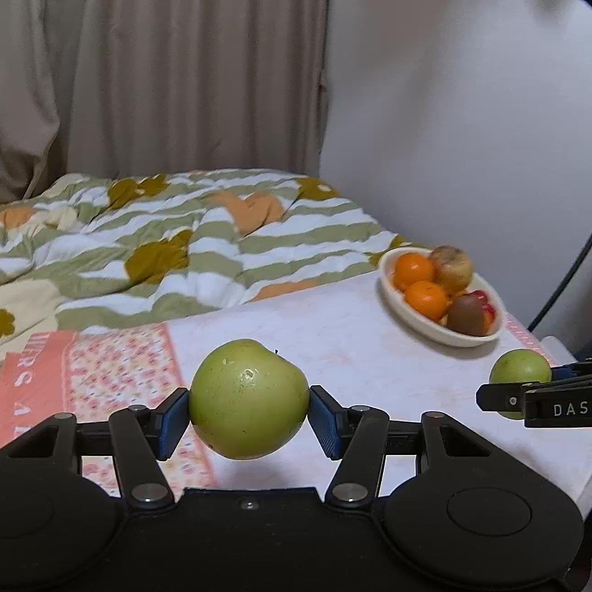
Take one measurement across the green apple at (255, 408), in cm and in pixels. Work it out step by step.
Real span ≈ 4.8 cm
Edges: (196, 371), (295, 434)
Span in pixels = sqrt((295 - 196)^2 + (434 - 371)^2) = 117 px
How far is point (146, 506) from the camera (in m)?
0.057
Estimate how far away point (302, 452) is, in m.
0.261
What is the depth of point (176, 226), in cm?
86.8
